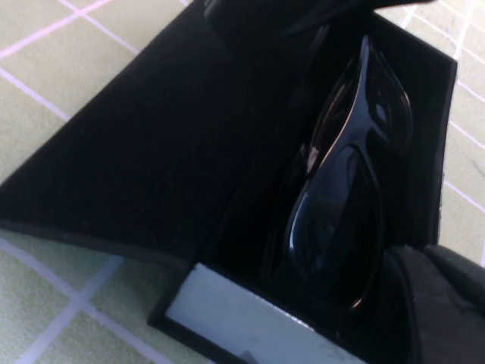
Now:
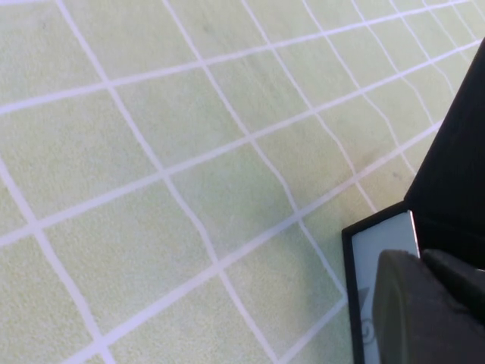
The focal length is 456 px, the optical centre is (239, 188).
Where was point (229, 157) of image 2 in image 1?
out of view
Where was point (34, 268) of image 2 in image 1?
out of view
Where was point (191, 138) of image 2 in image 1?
out of view
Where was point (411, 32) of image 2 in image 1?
out of view
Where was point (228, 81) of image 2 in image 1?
out of view
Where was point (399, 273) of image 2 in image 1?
on the gripper
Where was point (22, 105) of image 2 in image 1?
out of view
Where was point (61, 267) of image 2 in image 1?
out of view
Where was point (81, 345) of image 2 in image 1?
out of view
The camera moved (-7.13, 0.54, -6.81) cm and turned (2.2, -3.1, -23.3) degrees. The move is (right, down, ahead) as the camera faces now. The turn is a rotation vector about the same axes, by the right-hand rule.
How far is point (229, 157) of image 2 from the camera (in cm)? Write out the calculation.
Same point in image 1: out of view, so can't triangulate
Depth ≈ 18.7 cm
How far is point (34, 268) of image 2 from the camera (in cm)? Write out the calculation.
Same point in image 1: out of view, so can't triangulate
Depth ≈ 13.2 cm
